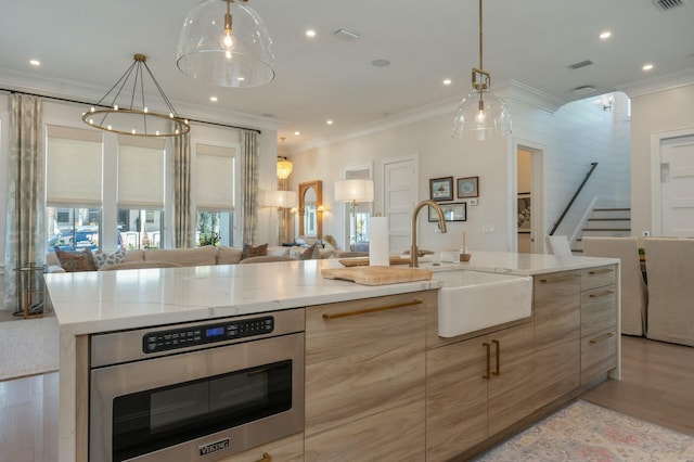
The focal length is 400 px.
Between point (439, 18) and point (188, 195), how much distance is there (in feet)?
15.2

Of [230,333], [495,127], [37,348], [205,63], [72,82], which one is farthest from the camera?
[72,82]

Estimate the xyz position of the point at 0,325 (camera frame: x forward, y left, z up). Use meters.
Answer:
(4.35, 3.80, -1.04)

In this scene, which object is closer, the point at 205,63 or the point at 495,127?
the point at 205,63

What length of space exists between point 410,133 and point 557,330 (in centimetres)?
508

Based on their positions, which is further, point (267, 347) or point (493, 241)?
point (493, 241)

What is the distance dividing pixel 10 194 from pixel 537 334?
6245 millimetres

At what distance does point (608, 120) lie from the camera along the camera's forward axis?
7.78 metres

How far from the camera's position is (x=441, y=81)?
17.6 ft

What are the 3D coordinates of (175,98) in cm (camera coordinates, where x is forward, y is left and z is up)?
(612, 265, 205)

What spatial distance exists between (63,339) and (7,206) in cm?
575

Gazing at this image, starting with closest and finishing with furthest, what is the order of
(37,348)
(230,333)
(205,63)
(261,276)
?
(230,333)
(261,276)
(205,63)
(37,348)

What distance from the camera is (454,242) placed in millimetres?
6219

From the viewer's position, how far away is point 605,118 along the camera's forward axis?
25.2ft

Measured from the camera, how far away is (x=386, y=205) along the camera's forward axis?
730cm

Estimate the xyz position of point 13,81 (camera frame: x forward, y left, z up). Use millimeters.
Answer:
(5164, 4341, 1941)

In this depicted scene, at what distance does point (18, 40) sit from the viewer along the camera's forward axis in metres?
4.25

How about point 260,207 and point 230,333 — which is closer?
point 230,333

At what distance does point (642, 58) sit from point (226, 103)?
5672 millimetres

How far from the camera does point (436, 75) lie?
202 inches

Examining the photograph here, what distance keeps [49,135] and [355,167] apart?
4.94 metres

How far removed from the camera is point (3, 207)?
5145mm

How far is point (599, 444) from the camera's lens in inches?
80.7
